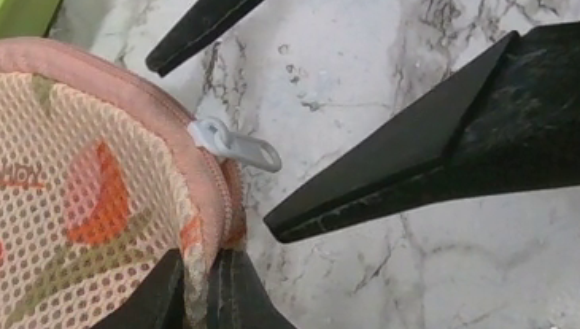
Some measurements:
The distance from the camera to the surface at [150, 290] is 11 centimetres.
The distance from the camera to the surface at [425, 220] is 33 centimetres.
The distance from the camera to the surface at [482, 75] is 14 centimetres.
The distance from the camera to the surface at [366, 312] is 31 centimetres.
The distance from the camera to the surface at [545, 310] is 31 centimetres.
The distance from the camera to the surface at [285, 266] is 32 centimetres.
